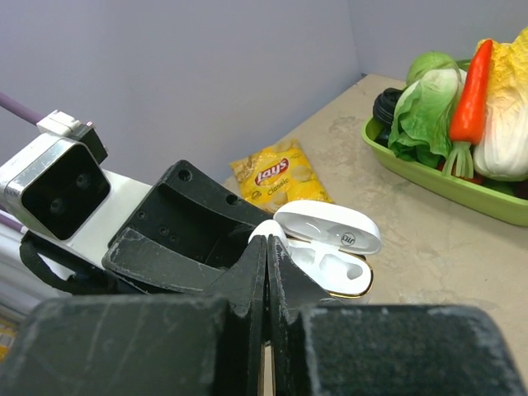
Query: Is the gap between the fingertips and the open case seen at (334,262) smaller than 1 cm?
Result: nope
